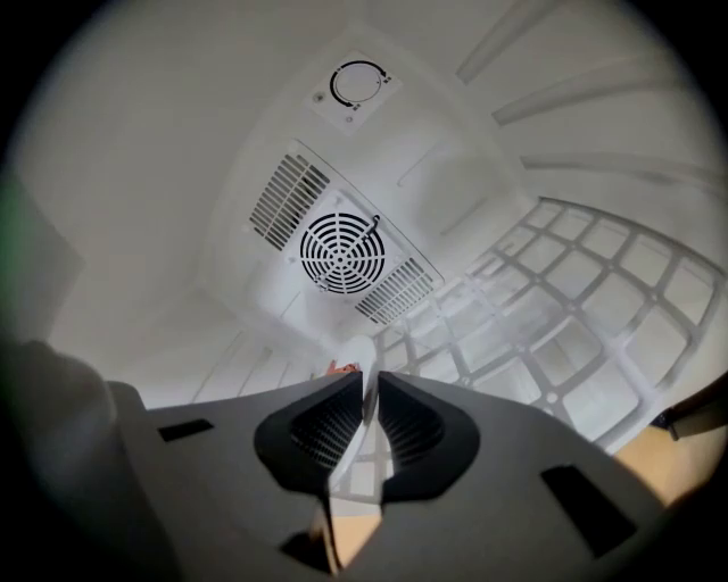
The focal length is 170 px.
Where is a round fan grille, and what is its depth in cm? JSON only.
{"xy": [342, 259], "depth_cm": 15.1}
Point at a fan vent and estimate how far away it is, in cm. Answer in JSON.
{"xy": [297, 182], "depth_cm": 12.7}
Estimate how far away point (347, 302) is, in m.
0.189
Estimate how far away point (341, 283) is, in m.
0.166
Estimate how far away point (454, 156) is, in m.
0.110
